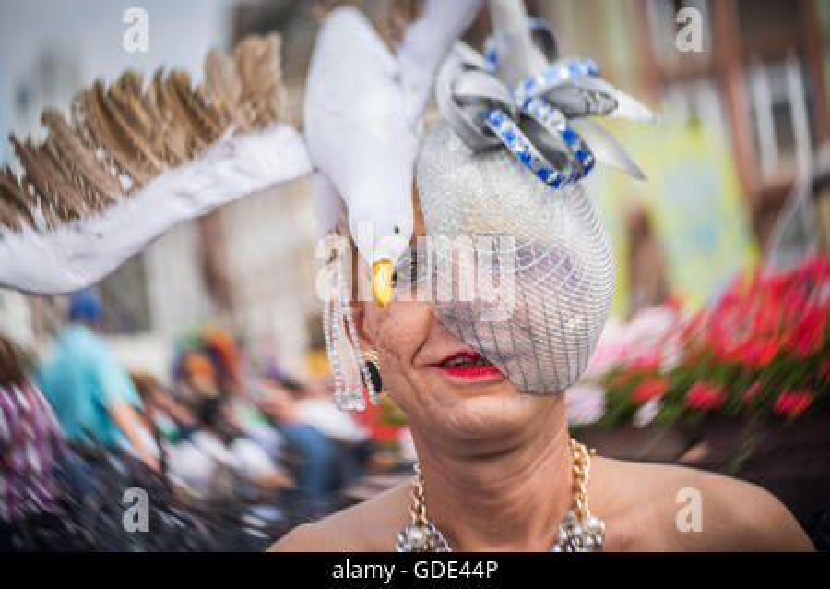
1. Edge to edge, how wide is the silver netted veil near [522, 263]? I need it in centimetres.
12.1 cm
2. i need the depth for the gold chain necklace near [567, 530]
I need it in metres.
0.913 m
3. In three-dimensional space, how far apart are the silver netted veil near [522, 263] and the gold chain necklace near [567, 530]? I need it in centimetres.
20.0 cm
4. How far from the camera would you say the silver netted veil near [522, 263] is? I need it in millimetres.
841 mm
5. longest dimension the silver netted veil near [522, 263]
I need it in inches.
7.3 in
